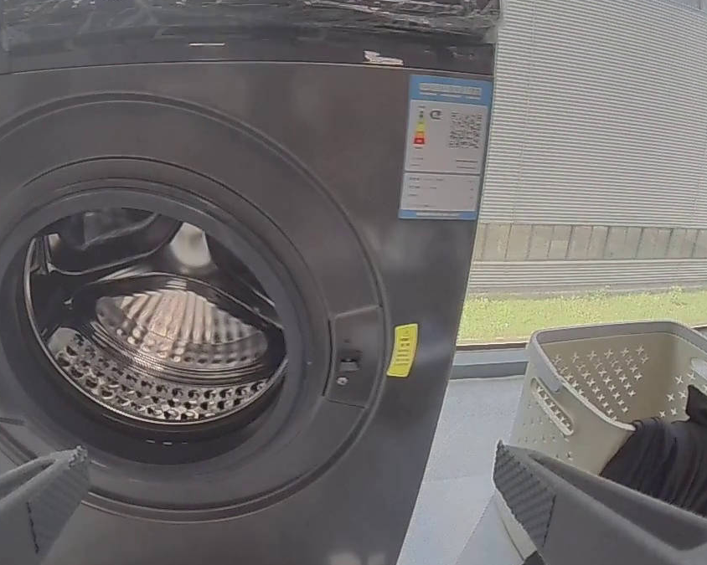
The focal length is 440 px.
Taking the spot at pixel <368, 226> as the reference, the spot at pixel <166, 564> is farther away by 0.147 metres.
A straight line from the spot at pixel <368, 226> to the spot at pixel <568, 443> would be 0.469 metres long.
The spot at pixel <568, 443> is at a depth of 0.589 metres.
